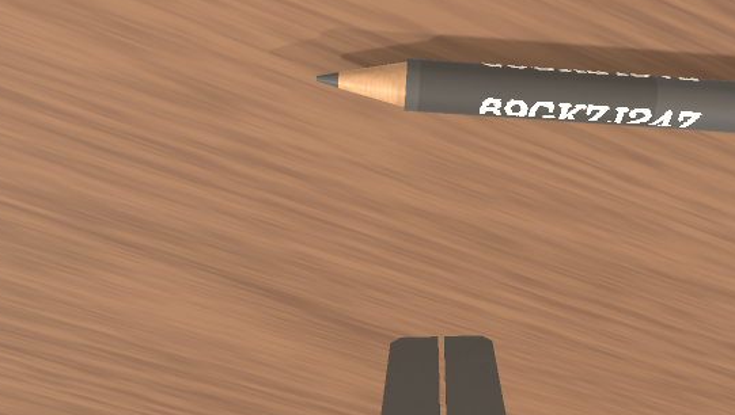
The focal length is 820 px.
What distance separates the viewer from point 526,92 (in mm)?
144

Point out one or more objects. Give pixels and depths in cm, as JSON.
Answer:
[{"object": "pen", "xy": [678, 103], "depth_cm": 14.4}]

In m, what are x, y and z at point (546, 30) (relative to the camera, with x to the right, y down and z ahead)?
(0.032, -0.032, 0.148)

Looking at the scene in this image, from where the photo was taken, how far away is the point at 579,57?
0.492ft

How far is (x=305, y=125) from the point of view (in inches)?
6.29

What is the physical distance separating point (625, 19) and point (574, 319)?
0.07 metres

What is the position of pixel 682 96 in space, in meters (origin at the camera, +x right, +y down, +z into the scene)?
(0.056, -0.020, 0.144)

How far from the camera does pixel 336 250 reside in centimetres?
17.4

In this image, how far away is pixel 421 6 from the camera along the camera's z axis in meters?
0.15

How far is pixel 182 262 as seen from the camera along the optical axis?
177 mm

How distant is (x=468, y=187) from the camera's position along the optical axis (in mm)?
165

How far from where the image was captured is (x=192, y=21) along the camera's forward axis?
0.15m
